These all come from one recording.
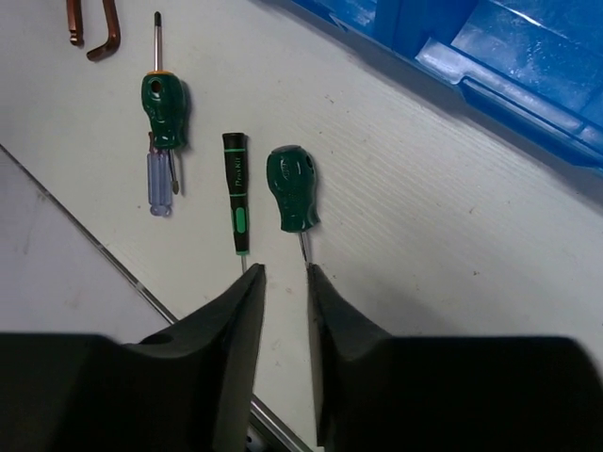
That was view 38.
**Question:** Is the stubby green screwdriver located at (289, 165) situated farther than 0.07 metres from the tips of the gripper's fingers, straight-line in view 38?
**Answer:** yes

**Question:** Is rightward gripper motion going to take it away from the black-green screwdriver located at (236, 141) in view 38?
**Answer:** yes

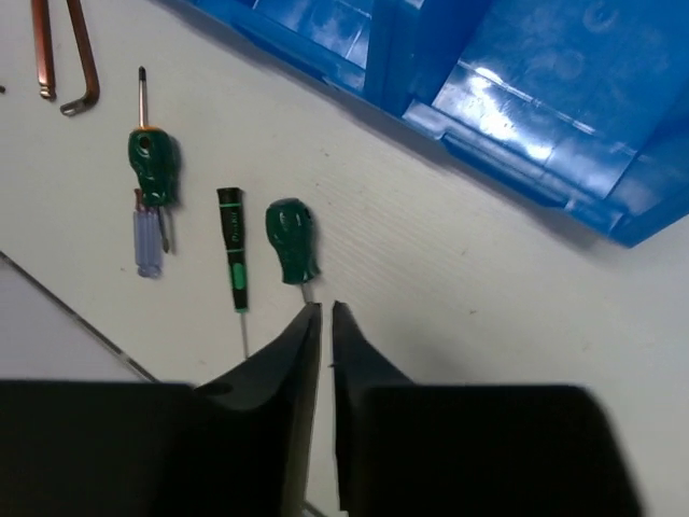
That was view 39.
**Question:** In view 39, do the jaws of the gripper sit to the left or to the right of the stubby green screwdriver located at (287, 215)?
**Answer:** right

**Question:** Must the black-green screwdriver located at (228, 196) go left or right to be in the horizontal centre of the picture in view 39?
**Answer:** right

